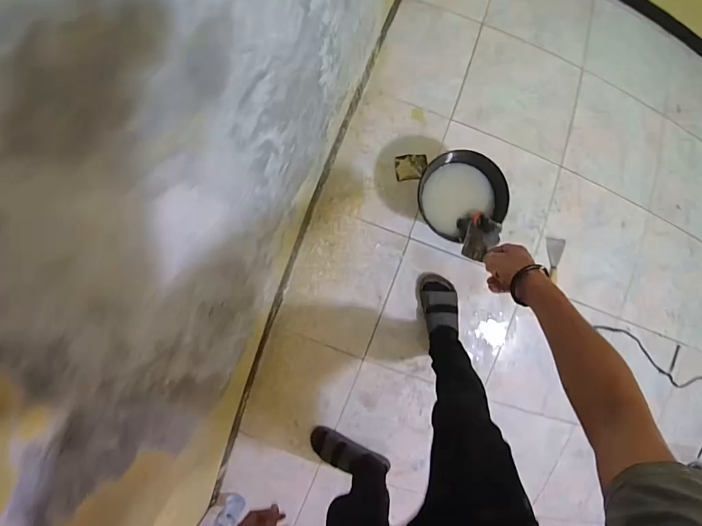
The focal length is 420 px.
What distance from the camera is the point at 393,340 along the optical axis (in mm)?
1259

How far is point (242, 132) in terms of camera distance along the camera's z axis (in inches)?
20.34

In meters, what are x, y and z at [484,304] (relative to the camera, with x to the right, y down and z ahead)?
(0.407, 0.130, 1.245)

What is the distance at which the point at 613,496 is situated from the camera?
25.2cm

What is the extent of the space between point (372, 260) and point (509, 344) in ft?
1.677

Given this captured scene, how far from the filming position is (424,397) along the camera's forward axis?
1.241 meters

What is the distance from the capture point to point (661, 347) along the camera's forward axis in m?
1.187

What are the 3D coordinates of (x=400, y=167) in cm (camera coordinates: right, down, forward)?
(14.8, -28.4, 123.5)

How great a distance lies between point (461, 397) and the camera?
784mm

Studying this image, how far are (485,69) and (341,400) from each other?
1.150 meters

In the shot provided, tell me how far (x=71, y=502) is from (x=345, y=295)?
97.8cm

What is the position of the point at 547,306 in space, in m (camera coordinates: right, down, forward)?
(0.261, 0.061, 0.518)

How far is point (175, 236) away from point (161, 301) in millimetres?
82

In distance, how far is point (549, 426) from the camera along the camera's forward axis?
3.912 feet

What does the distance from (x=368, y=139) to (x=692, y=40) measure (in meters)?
1.430

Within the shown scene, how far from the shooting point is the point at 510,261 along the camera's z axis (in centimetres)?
62.1

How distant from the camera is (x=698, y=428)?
3.872ft
